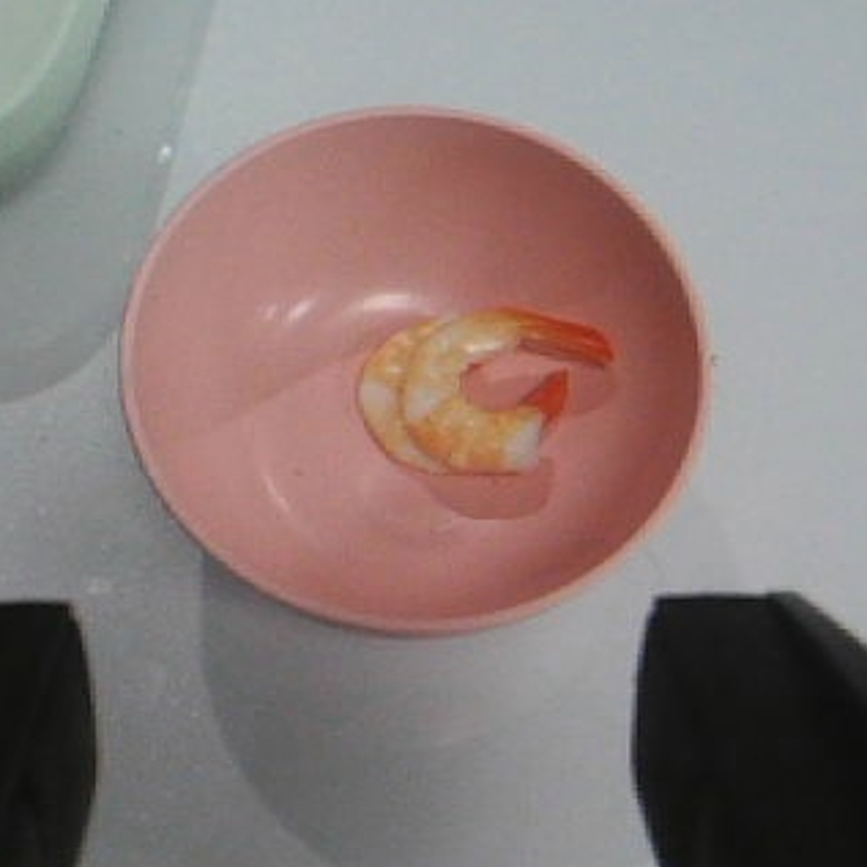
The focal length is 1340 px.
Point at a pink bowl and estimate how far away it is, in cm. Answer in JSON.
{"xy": [356, 228], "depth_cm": 35.2}
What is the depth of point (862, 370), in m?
0.37
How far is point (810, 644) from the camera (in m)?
0.10
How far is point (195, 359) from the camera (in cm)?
33.2
